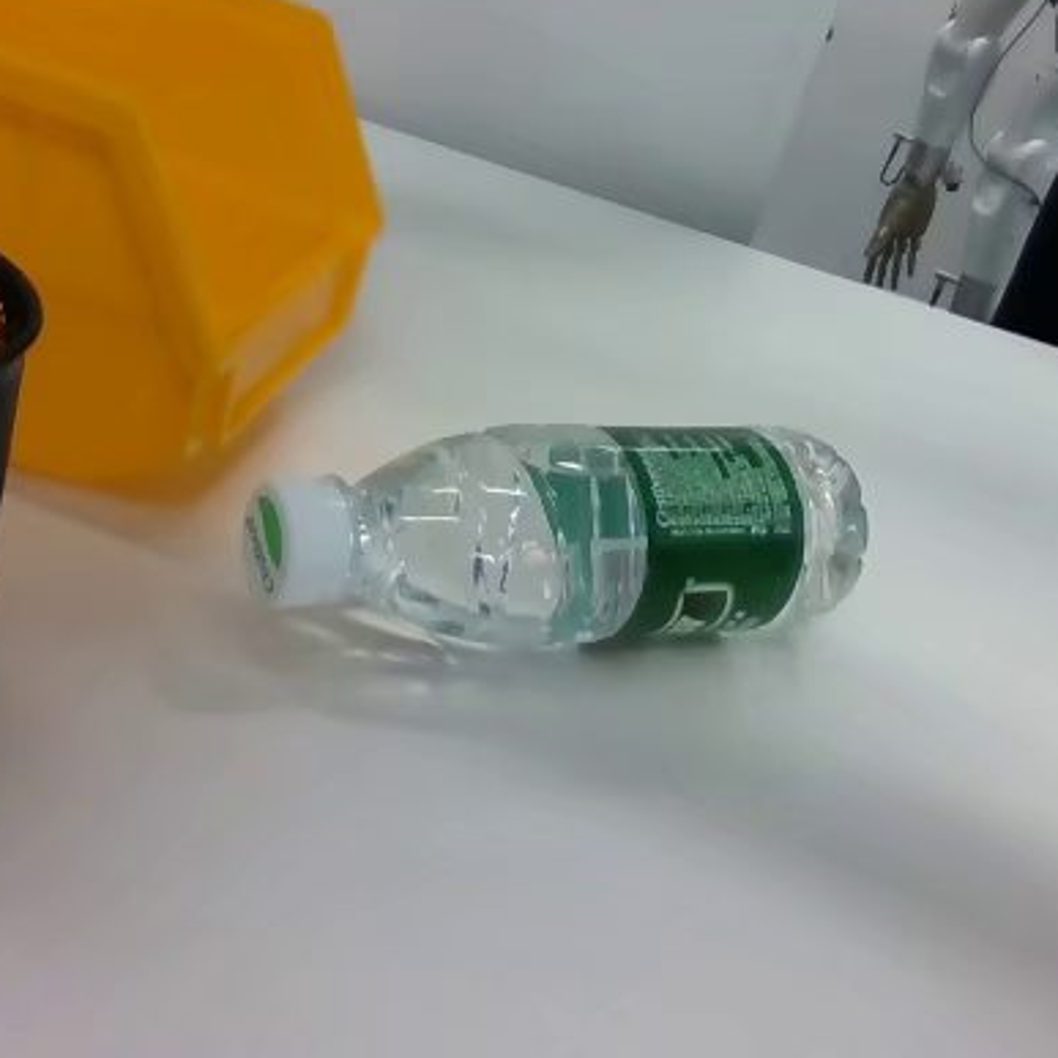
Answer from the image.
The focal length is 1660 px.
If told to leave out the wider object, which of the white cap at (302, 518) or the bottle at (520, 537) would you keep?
the white cap
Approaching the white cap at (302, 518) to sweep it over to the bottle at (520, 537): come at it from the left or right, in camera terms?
left
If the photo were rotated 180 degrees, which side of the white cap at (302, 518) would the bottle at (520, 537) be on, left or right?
left
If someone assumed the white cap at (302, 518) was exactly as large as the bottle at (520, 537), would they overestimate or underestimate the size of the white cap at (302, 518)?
overestimate
